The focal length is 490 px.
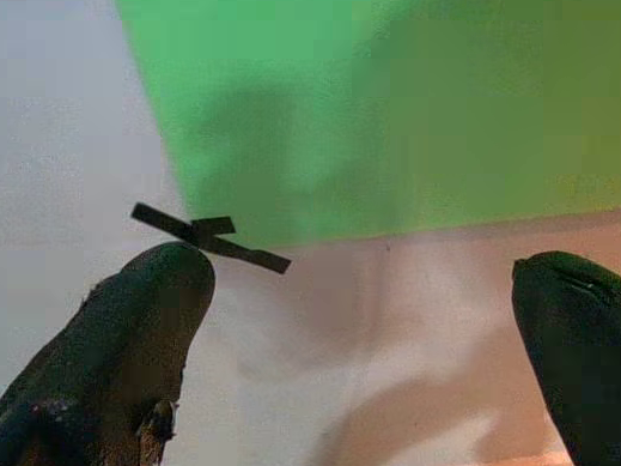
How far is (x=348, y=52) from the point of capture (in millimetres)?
280

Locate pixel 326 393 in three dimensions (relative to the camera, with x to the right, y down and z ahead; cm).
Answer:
(1.7, 17.1, 52.2)

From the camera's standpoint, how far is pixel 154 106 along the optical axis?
0.966 feet

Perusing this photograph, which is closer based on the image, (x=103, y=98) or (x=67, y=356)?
(x=67, y=356)

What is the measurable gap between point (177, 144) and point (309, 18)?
113 millimetres

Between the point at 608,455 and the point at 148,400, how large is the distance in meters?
0.068

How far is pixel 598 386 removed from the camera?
74 millimetres

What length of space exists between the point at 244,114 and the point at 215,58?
0.038m

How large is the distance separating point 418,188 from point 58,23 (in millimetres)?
242

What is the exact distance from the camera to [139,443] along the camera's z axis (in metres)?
0.070

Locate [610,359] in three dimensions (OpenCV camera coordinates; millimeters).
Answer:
(45, 19, 72)

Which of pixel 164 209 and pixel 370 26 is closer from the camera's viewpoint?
pixel 370 26

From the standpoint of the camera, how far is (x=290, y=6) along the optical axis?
26.2 cm

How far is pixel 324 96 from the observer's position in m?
0.297

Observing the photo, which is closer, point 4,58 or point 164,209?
point 4,58

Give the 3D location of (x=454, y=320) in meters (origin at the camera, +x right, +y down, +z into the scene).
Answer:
(0.134, 0.082, 0.454)

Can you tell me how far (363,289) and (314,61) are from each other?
202mm

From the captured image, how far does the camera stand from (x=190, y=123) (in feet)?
0.995

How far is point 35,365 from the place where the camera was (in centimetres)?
6.6

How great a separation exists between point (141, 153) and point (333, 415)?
377 mm

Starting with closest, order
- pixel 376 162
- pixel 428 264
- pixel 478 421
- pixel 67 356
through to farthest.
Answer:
1. pixel 67 356
2. pixel 376 162
3. pixel 428 264
4. pixel 478 421

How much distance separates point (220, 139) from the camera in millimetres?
312

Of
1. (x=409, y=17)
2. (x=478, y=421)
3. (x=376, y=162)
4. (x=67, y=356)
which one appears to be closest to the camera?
(x=67, y=356)
